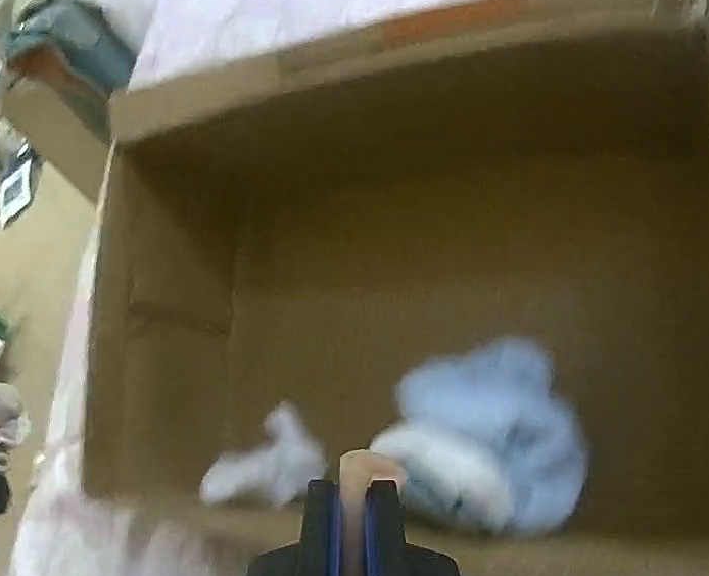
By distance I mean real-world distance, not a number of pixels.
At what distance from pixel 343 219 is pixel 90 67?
40.5 centimetres

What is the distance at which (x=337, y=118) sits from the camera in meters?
0.273

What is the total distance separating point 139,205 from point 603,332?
0.239 metres

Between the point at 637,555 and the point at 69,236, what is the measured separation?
1.883 metres

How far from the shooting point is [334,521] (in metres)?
0.106

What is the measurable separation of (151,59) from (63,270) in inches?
49.33

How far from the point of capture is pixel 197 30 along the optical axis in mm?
621

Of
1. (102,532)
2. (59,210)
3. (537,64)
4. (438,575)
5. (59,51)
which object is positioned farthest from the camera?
(59,210)

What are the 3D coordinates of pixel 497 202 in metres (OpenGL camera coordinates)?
(0.070, 0.043, -0.305)

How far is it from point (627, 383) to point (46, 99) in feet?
3.085

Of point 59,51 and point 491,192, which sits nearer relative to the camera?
point 491,192

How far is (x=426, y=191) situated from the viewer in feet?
1.070

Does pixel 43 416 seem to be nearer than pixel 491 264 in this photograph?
No

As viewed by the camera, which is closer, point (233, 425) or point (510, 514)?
point (510, 514)

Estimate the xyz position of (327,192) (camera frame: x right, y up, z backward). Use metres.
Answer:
(-0.015, 0.055, -0.358)

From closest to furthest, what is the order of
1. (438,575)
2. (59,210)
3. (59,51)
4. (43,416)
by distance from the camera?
(438,575)
(59,51)
(43,416)
(59,210)

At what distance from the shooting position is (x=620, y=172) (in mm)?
276

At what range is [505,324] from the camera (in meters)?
0.290

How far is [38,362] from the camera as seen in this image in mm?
1468

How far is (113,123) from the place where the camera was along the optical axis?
1.016 feet

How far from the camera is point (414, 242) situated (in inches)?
12.77

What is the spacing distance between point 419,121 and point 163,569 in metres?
0.268

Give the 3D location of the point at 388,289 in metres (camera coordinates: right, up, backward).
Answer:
(0.018, -0.001, -0.326)
